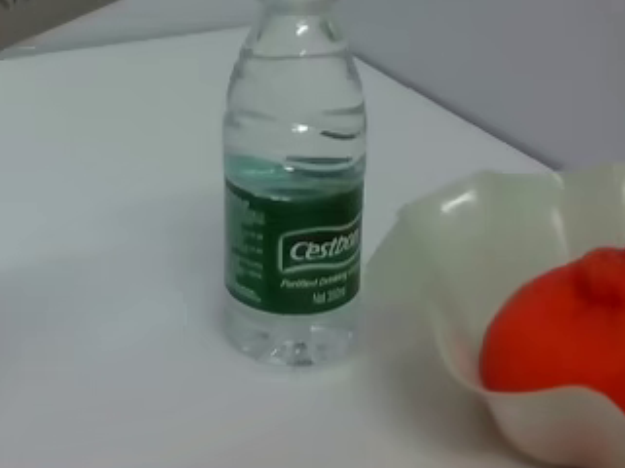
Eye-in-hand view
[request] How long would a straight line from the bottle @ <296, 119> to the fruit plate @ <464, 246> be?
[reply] about 123 mm
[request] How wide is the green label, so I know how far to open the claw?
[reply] about 56 mm
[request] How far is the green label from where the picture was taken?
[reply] about 481 mm
